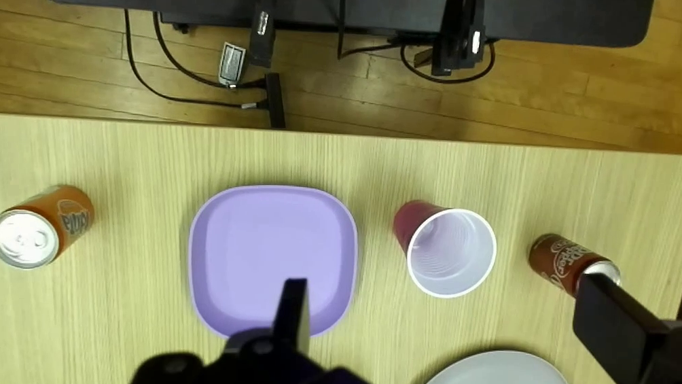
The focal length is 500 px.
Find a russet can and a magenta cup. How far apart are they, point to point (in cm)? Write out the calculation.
Russet can: pixel (564, 259), depth ≈ 57.4 cm
Magenta cup: pixel (446, 251), depth ≈ 56.6 cm
Gap in the image plane ≈ 13.9 cm
Depth gap = 57.4 − 56.6 = 0.8 cm
Distance = √(gap in the image plane² + depth gap²) = √(13.9² + 0.8²) = 13.9 cm
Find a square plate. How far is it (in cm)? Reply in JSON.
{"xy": [270, 247], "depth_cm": 57.3}
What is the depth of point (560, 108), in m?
1.361
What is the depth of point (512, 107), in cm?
134.0
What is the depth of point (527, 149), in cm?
59.9
